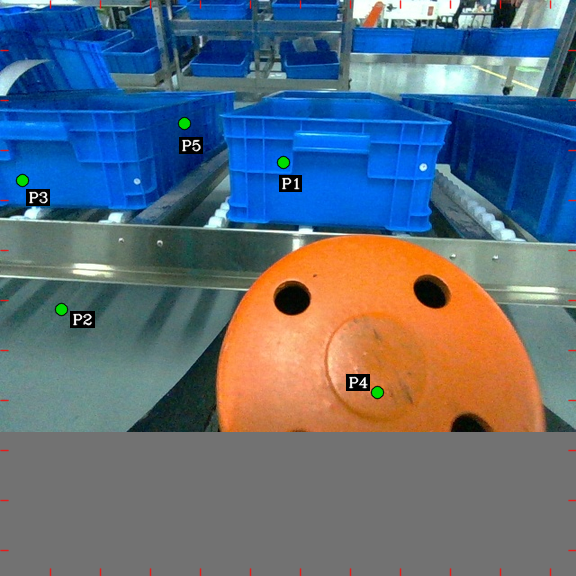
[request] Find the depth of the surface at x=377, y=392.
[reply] About 6 centimetres from the camera.
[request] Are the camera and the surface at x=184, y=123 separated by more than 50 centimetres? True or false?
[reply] true
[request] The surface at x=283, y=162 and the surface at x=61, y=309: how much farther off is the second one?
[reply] 37 centimetres farther.
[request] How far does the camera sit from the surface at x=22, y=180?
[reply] Depth: 59 centimetres.
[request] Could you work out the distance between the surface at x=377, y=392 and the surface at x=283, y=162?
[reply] ~47 centimetres
